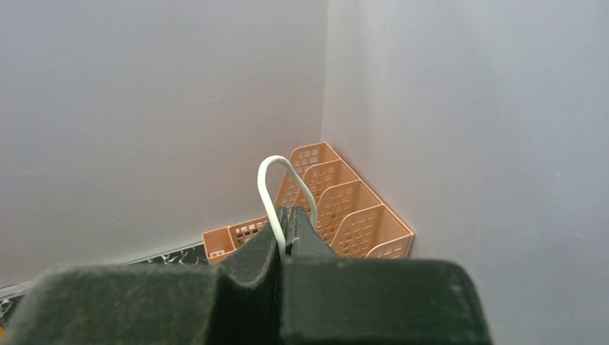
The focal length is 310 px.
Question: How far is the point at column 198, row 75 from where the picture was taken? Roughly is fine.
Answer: 0.63 m

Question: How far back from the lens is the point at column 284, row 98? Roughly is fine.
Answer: 0.73 m

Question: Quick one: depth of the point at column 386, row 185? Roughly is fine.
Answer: 0.56 m

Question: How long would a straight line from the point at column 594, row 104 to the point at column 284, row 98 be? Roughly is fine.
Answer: 0.57 m

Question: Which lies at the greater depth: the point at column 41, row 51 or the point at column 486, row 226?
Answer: the point at column 41, row 51

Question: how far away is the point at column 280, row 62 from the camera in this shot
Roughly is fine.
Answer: 0.68 m

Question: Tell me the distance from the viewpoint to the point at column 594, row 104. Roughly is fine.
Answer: 0.25 m

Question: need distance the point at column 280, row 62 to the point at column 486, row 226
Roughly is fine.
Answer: 0.52 m

